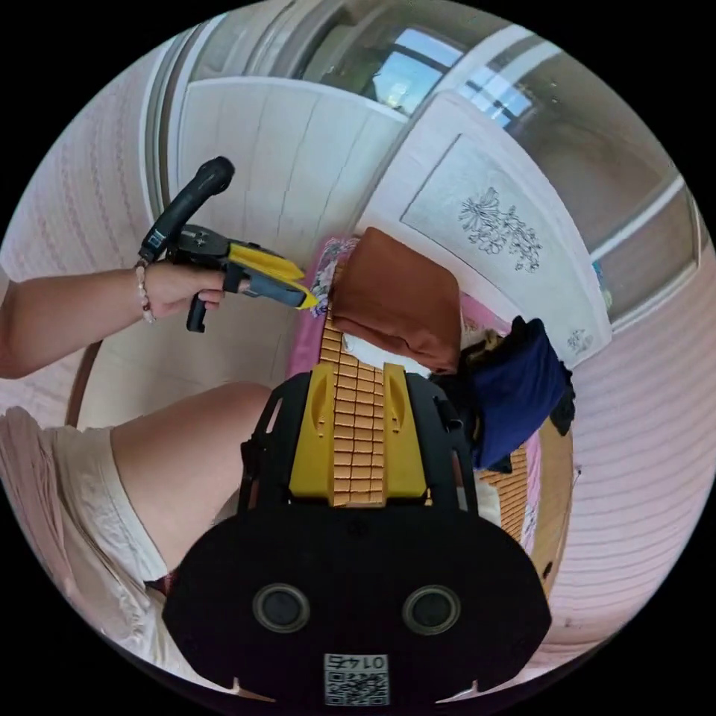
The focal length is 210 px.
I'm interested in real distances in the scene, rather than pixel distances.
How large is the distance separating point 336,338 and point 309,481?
37.7 cm

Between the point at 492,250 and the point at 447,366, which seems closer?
the point at 447,366

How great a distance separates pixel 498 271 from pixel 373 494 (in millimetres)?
836

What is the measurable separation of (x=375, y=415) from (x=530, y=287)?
0.852 m

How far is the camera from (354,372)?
413 millimetres

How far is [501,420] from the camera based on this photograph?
361 mm

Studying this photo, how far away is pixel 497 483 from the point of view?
45.7cm

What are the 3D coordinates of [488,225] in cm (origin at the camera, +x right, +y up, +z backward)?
(40.7, 43.4, -49.0)

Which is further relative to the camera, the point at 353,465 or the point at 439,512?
the point at 353,465

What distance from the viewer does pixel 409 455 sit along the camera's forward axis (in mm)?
69

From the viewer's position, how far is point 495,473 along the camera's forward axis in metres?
0.459

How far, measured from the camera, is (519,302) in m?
0.753

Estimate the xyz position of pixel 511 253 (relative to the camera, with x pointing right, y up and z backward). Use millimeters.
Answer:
(540, 393, -554)

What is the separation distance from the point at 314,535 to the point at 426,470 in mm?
42

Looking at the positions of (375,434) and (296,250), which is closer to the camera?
(375,434)

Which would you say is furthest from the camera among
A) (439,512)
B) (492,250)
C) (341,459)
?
(492,250)

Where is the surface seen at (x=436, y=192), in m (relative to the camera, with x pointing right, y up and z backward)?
(0.219, 0.475, -0.437)

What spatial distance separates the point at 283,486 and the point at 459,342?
1.465ft

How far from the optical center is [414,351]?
0.397 meters

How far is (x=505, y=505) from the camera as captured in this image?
44.3 centimetres

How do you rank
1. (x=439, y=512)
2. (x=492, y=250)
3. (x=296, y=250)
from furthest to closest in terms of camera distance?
1. (x=296, y=250)
2. (x=492, y=250)
3. (x=439, y=512)

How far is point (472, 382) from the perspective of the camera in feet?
1.300

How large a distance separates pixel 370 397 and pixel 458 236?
58.0 cm
